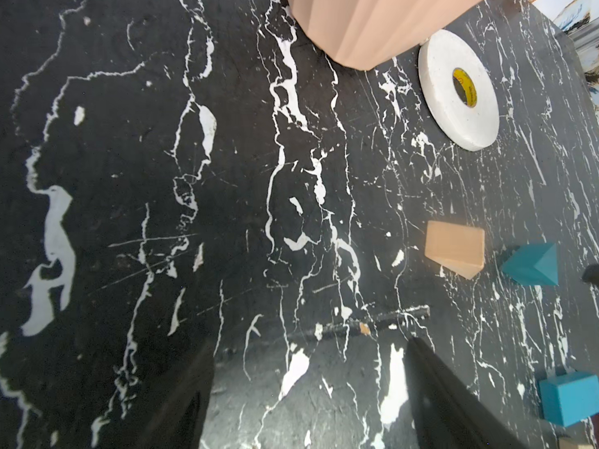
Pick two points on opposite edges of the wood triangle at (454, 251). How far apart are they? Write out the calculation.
True size ~ 3.4 cm
Edge pixels: (452, 270), (458, 224)
Apparent size = sqrt((458 - 452)**2 + (270 - 224)**2) = 46 px
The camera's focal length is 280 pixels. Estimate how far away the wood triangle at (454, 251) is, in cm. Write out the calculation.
Depth = focal length * true size / apparent size = 280 * 3.4 / 46 = 20.7 cm
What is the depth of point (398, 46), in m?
0.184
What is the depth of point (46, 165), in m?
0.112
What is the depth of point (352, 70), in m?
0.217
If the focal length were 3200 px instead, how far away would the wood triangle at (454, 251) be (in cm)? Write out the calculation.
Depth = focal length * true size / apparent size = 3200 * 3.4 / 46 = 236.5 cm
